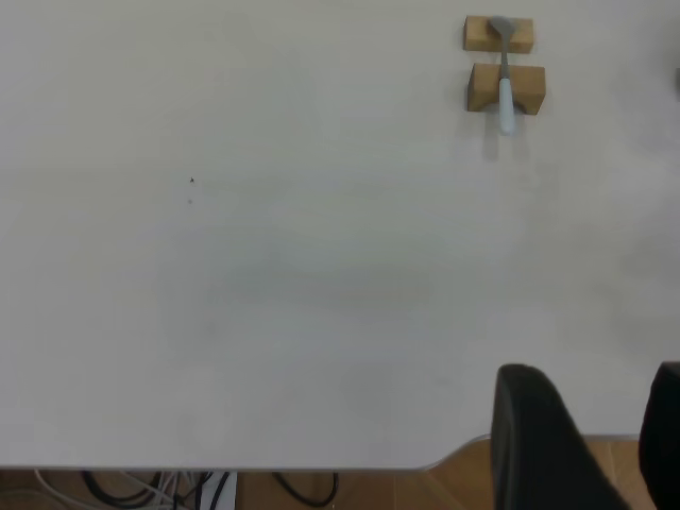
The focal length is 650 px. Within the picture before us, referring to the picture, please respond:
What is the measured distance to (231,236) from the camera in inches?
20.60

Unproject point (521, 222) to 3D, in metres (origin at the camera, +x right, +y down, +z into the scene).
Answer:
(0.141, -0.033, 0.528)

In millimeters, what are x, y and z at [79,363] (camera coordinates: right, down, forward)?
(-196, 74, 480)

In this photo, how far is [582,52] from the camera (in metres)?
0.604

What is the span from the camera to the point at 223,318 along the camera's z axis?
1.620ft

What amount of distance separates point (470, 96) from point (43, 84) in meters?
0.381

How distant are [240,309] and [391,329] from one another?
116 millimetres

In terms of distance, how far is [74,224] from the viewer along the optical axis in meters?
0.528

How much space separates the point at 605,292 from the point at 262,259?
0.872 feet

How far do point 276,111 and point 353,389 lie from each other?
25.8cm

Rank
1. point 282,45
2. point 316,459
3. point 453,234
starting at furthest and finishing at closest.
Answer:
point 282,45 > point 453,234 > point 316,459

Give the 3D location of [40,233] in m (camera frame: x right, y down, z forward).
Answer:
(-0.245, -0.024, 0.525)

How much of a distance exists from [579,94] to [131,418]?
1.507ft

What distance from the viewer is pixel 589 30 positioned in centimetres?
61.6

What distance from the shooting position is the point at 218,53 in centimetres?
60.4

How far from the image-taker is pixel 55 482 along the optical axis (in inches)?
49.69

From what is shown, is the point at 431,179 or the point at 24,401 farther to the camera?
the point at 431,179

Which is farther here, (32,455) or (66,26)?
(66,26)

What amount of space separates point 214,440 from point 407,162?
0.273 metres

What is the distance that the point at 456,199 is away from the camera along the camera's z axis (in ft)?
1.766

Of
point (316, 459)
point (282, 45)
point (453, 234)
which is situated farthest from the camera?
point (282, 45)

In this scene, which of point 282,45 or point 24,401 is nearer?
point 24,401

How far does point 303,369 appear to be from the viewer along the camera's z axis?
47.7cm
